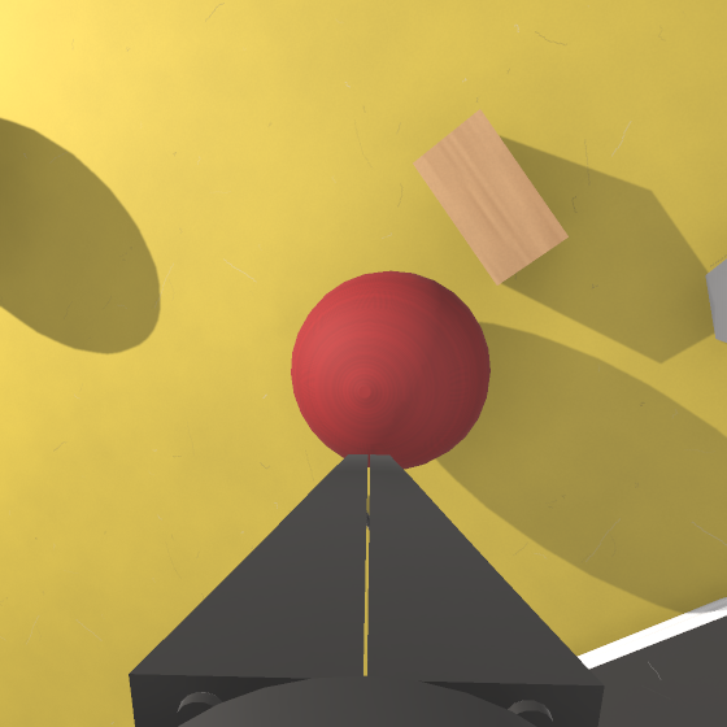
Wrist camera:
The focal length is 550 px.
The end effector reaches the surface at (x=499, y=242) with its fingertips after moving 41 mm to the right, 60 mm up and 37 mm forward.
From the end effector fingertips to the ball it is 28 mm.
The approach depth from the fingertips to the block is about 39 mm.
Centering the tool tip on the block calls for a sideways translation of 38 mm to the right.
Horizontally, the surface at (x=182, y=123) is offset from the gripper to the left.
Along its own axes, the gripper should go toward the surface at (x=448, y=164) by 25 mm to the right and 84 mm up.
